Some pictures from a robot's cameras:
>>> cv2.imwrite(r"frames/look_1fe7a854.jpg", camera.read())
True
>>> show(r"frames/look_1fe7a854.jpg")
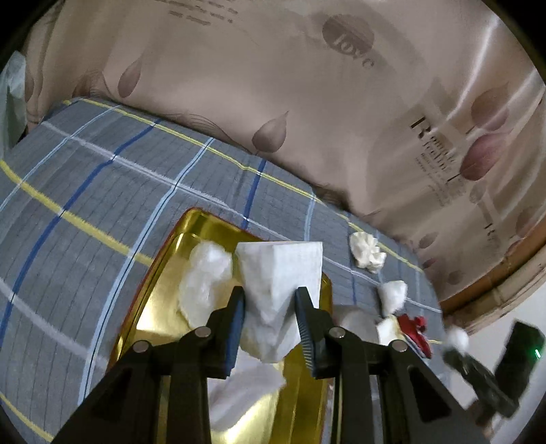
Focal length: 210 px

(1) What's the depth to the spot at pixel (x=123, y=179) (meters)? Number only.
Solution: 0.207
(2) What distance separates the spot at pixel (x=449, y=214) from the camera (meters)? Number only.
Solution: 0.418
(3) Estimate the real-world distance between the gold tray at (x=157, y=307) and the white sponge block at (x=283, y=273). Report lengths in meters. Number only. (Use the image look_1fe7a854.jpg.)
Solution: 0.124
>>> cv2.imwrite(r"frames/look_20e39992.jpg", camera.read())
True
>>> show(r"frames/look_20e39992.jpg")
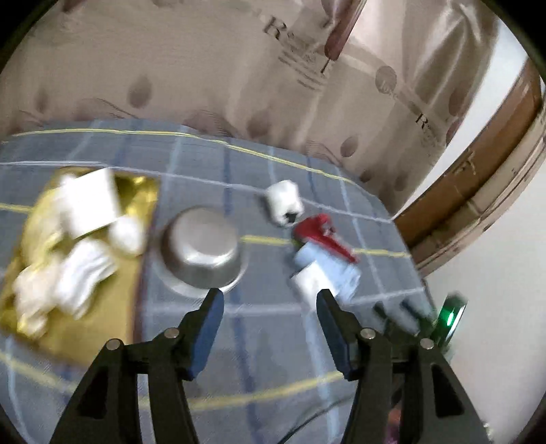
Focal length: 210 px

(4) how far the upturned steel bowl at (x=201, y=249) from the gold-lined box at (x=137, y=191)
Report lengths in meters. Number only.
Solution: 0.145
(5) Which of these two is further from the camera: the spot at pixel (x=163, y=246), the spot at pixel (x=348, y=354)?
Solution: spot at pixel (x=163, y=246)
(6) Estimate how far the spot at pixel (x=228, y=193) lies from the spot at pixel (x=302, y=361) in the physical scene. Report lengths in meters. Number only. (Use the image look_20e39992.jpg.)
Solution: 0.286
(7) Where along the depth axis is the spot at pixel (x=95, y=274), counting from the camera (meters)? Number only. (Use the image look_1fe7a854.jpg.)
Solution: 0.143
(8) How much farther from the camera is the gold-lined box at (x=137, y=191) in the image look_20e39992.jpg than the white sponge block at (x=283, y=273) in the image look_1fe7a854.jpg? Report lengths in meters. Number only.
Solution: 0.136
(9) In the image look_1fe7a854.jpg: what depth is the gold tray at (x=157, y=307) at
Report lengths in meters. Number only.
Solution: 0.162
